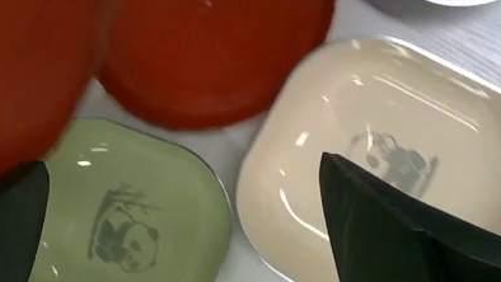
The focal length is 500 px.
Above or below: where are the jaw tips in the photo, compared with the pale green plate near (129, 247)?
above
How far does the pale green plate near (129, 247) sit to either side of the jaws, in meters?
left 0.042 m
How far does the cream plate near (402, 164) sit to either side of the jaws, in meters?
right 0.123 m
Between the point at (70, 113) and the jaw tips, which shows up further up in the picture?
the point at (70, 113)
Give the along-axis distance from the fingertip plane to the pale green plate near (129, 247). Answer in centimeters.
6.1 cm
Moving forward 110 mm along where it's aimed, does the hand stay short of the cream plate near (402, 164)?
no
